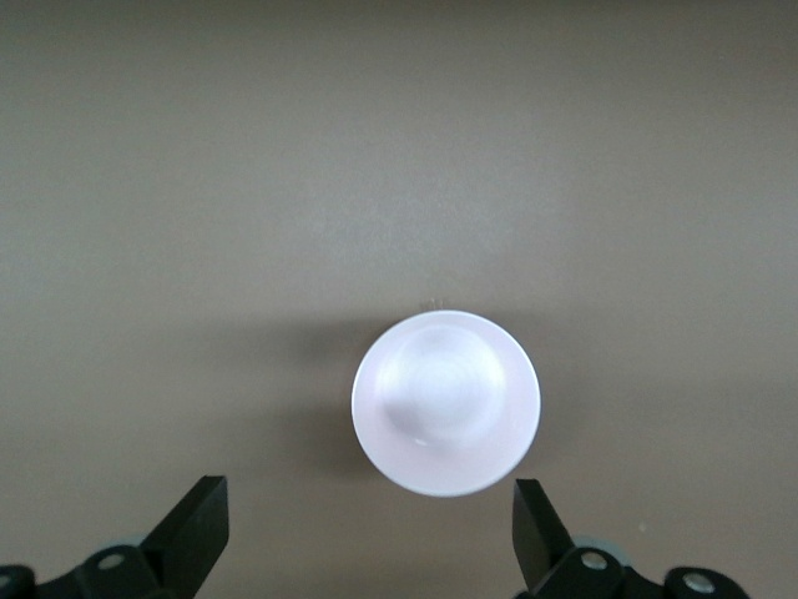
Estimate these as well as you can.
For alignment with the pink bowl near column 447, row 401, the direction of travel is right.
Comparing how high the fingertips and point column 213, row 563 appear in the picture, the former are higher.
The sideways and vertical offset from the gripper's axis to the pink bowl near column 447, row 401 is 0.042 m to the right and 0.023 m down.
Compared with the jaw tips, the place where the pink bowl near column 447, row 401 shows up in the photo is higher.
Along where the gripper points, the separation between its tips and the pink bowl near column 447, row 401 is 0.181 m.
